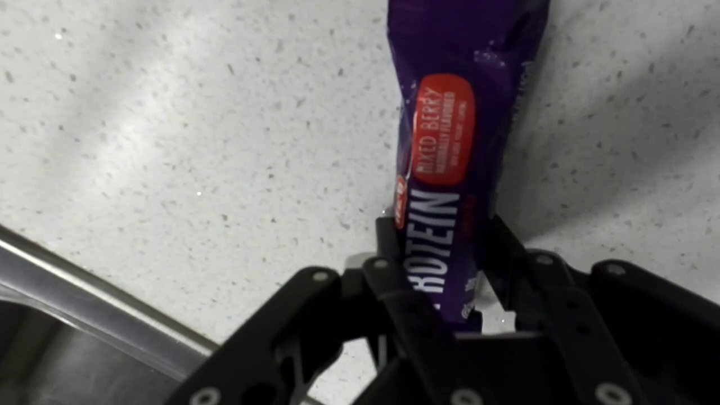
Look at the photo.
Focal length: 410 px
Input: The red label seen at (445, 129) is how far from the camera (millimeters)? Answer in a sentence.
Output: The camera is separated from the red label seen at (445, 129) by 125 mm.
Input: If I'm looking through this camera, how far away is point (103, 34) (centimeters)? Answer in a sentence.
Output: Looking through the camera, point (103, 34) is about 14 cm away.
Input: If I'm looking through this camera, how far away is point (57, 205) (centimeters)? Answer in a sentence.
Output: From the lens, point (57, 205) is about 18 cm away.
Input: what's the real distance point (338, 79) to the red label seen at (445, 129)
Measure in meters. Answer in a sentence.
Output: The segment joining point (338, 79) and the red label seen at (445, 129) has a length of 0.04 m.
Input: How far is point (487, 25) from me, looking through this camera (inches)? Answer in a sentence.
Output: The distance between the lens and point (487, 25) is 4 in.
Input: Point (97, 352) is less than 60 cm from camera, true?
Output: yes
